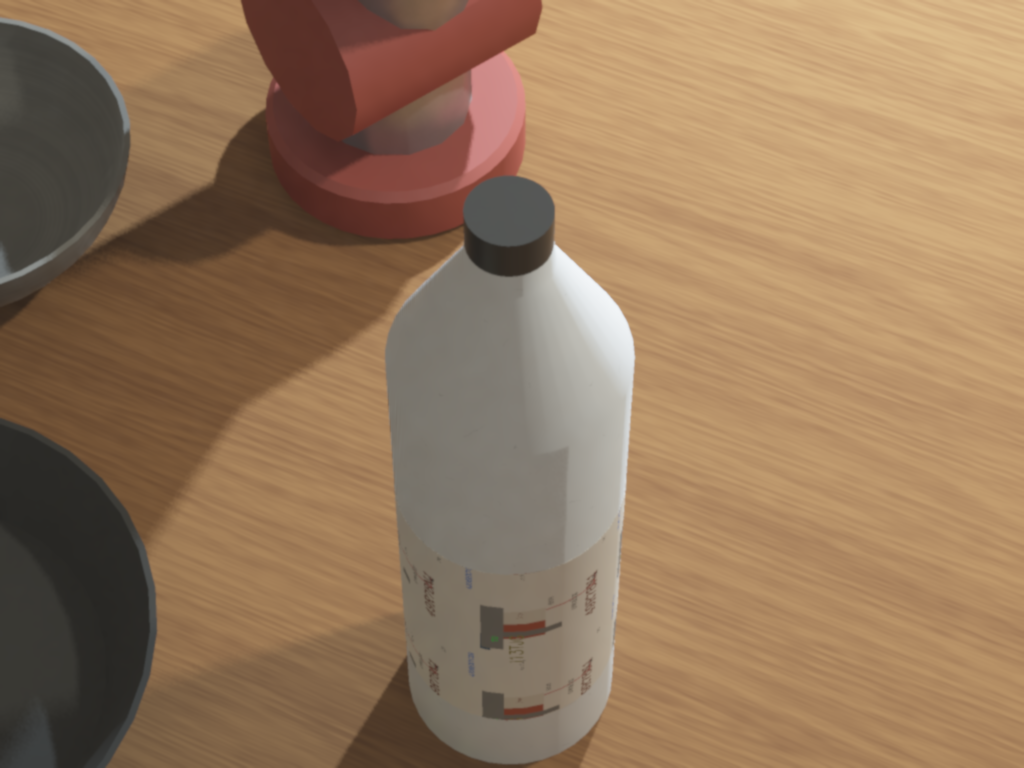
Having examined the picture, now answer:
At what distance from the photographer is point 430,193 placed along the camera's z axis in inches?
44.44

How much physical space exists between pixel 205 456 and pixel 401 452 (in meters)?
0.26

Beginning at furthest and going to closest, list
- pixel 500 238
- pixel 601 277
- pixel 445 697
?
1. pixel 601 277
2. pixel 445 697
3. pixel 500 238

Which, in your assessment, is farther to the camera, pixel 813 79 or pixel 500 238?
pixel 813 79

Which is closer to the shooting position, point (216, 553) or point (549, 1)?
point (216, 553)

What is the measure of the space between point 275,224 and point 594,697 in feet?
1.04

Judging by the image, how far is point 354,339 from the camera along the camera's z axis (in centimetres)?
111.9

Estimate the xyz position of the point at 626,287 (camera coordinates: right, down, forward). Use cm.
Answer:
(5.6, -4.7, 113.7)

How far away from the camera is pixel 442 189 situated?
1130 mm

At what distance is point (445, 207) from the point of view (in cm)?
113.9

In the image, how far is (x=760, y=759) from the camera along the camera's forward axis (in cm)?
98.9

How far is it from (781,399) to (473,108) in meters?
0.21

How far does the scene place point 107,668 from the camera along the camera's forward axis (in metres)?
1.01

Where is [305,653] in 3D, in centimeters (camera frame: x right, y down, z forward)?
(-9.0, 11.7, 101.9)

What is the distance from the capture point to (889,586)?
3.407 ft

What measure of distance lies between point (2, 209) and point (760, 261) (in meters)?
0.38

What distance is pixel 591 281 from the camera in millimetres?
816
